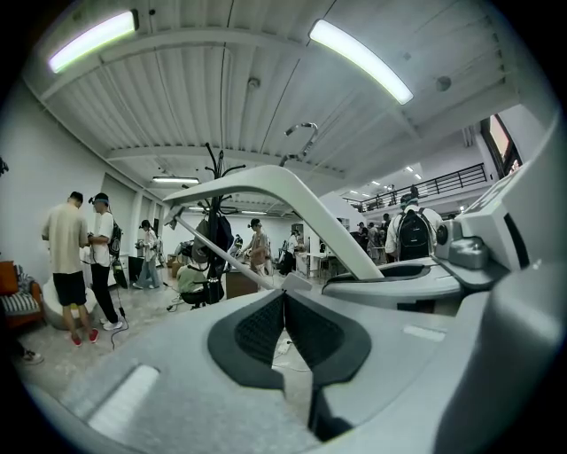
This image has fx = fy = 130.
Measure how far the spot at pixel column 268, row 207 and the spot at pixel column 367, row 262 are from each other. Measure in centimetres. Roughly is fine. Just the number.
470
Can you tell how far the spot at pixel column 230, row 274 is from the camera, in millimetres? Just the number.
1837
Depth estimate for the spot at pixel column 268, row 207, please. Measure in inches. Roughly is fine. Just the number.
186
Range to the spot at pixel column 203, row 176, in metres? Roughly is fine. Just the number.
3.27
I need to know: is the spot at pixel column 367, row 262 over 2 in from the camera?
yes
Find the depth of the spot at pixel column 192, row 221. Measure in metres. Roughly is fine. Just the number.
4.09
